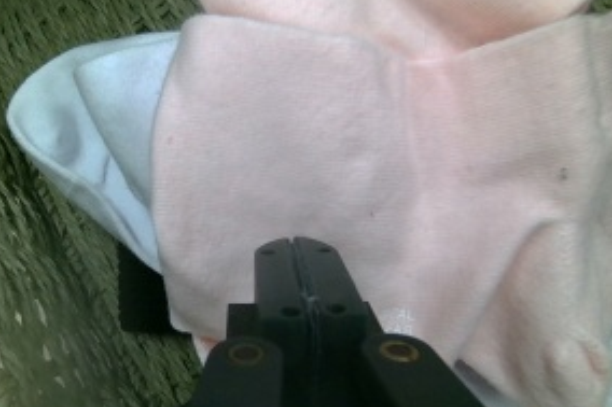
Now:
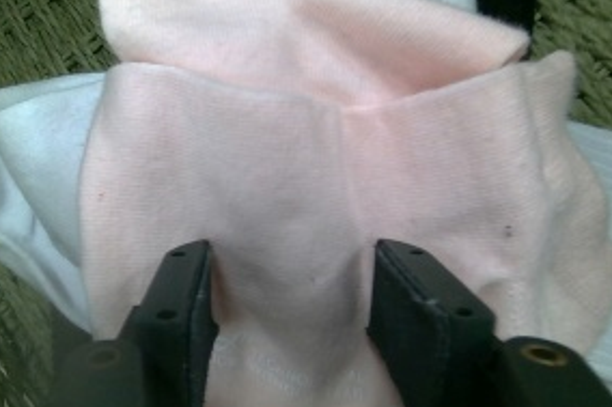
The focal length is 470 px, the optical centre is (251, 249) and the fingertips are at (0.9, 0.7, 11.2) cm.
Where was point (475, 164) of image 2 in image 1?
[535, 111]
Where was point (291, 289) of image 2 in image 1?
[352, 224]
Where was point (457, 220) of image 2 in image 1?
[513, 165]
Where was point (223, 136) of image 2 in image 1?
[296, 77]
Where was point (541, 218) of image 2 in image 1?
[596, 163]
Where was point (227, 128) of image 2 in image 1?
[301, 68]
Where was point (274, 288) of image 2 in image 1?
[335, 224]
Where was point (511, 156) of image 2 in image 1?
[571, 101]
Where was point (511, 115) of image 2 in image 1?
[574, 62]
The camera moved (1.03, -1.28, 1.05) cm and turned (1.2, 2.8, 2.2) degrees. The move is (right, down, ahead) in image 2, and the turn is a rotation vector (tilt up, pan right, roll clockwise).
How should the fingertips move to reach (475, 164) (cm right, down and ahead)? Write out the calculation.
Match in image 1: (535, 111)
Lens distortion: small
Corrected for the turn = (535, 111) rotated by (-1.2, -2.8, -2.2) degrees = (498, 115)
Disparity in y = 115 − 164 = -49 px
Pixels from centre = 115 − 249 = -134 px
Depth = (focal length × move down − pixels from centre × move ahead) / disparity = (470 × (-1.28) − (-134) × 1.05) / (-49) = (-601.6 − (-140.7)) / (-49) = -460.9 / (-49) = 9.4 cm
Right of the camera = (x − centre x) × depth / focal length = (475 − 251) × 9.4 / 470 = 4.5 cm
Down from the camera = (y − centre y) × depth / focal length = (164 − 249) × 9.4 / 470 = -1.7 cm
Offset = (right, down, depth) − fingertips = (4.5, -1.7, 9.4) − (0.9, 0.7, 11.2) = (3.6, -2.4, -1.8) cm
Between the fingers? no
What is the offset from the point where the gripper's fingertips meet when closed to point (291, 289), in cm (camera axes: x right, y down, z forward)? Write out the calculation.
Match in image 1: (352, 224)
Lens distortion: small
Corrected for the turn = (352, 224) rotated by (-1.2, -2.8, -2.2) degrees = (327, 231)
Disparity in y = 231 − 289 = -58 px
Pixels from centre = 231 − 249 = -18 px
Depth = (focal length × move down − pixels from centre × move ahead) / disparity = (470 × (-1.28) − (-18) × 1.05) / (-58) = (-601.6 − (-18.9)) / (-58) = -582.7 / (-58) = 10.0 cm
Right of the camera = (x − centre x) × depth / focal length = (291 − 251) × 10.0 / 470 = 0.9 cm
Down from the camera = (y − centre y) × depth / focal length = (289 − 249) × 10.0 / 470 = 0.9 cm
Offset = (right, down, depth) − fingertips = (0.9, 0.9, 10.0) − (0.9, 0.7, 11.2) = (0.0, 0.2, -1.2) cm
Between the fingers? yes
